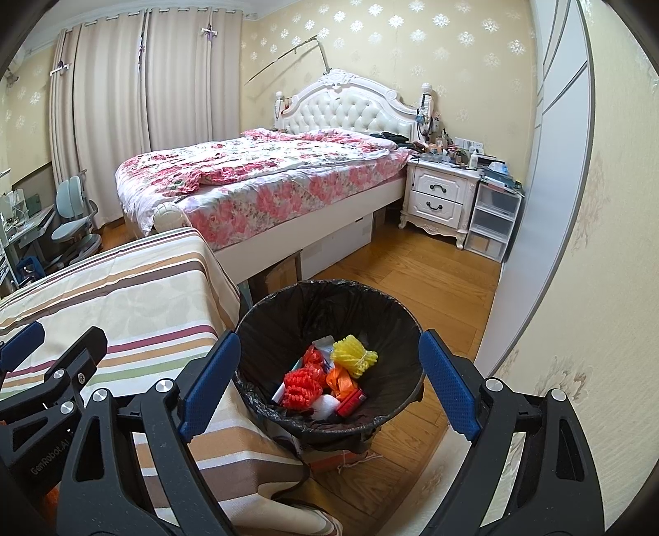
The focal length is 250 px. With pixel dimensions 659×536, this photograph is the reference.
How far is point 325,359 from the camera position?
413 millimetres

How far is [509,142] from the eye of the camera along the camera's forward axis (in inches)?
56.01

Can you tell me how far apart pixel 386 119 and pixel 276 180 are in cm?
154.9

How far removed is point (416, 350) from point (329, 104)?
2.518m

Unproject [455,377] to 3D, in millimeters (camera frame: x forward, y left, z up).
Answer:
(74, -43, -38)

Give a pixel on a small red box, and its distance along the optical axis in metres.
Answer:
(351, 403), 0.328 metres

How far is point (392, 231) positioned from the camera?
1.861 meters

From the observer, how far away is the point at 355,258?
1537 mm

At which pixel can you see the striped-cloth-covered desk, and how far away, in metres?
(136, 297), 0.278 metres

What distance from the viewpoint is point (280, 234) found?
1023mm

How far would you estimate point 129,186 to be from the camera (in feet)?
3.096

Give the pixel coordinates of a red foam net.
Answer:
(302, 386)

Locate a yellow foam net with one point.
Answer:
(353, 356)

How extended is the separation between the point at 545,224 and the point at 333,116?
7.380ft

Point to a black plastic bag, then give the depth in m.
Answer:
(329,313), 0.448 m

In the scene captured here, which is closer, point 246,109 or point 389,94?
point 389,94

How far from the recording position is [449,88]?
4.978 feet

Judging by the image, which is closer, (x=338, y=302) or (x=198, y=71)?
(x=338, y=302)

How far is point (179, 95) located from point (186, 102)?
0.128 m

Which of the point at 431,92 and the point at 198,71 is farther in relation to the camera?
the point at 198,71

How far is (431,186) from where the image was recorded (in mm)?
1603

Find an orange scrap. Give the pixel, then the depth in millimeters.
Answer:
(340,382), 356 millimeters

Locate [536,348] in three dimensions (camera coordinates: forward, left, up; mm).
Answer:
(266, -302, -120)
